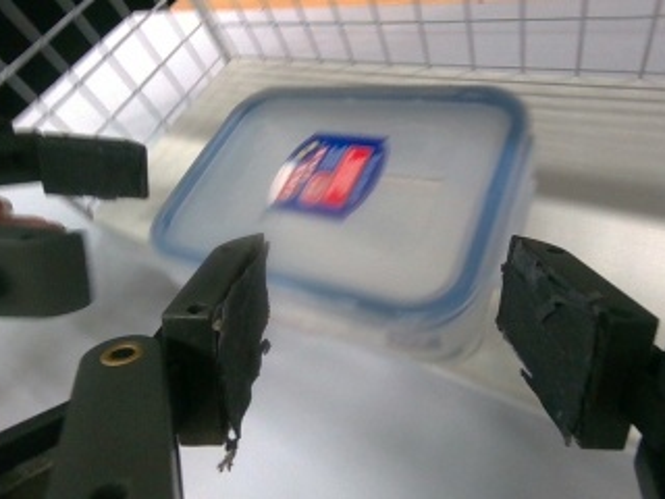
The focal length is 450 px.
The camera is separated from the point at column 138, row 348 by 66 mm.
The point at column 503, row 28 is at a depth of 254 mm.
The range from the camera to the point at column 36, row 369 is 243 mm.
In terms of distance to the camera, between the point at column 487, row 250 and the point at column 5, row 321 the larger belongs to the point at column 5, row 321.
The image puts the point at column 138, row 248 at a depth of 270 mm.
The depth at the point at column 472, row 188 is 112 mm.
